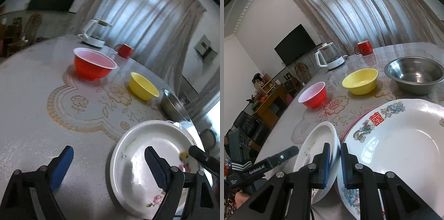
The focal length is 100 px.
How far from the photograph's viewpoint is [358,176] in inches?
2.57

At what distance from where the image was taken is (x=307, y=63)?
2146 mm

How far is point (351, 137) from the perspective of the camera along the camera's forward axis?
15.8cm

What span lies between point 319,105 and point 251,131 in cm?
268.4

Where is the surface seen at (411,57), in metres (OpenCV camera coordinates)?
(0.232, -0.165, 0.219)

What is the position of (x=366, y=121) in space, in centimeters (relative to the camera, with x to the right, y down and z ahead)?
(5.5, 1.9, 16.7)

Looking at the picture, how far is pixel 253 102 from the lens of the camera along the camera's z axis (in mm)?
2237

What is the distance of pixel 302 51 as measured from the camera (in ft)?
6.26

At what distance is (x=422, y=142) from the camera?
11.4 centimetres

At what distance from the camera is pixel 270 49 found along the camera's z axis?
6.678ft

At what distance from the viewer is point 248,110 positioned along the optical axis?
217.7 cm

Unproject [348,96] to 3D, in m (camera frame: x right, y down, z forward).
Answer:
(0.046, -0.041, 0.320)

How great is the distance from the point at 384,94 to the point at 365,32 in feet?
5.44

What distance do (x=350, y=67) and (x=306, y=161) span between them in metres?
0.51

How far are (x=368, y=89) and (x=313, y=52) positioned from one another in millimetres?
2085

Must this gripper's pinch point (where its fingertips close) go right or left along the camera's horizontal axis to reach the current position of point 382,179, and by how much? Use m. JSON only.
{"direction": "right", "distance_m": 0.035}

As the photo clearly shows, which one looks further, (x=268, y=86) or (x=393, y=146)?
(x=268, y=86)

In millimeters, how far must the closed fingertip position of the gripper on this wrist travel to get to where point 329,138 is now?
34

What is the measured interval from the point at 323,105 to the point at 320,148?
0.21 meters

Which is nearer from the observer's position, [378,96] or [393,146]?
[393,146]

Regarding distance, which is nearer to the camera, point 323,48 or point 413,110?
point 413,110

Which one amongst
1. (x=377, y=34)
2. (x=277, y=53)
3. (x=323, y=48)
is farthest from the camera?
(x=277, y=53)

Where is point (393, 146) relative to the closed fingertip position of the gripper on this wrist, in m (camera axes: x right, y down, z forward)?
(0.094, 0.010, 0.013)

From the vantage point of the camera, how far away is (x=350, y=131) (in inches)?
6.42

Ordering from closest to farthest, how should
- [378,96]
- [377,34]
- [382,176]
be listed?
[382,176] → [378,96] → [377,34]

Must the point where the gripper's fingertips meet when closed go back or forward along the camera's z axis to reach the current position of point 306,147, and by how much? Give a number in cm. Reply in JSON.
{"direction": "forward", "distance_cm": 5.7}

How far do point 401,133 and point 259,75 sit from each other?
3559 mm
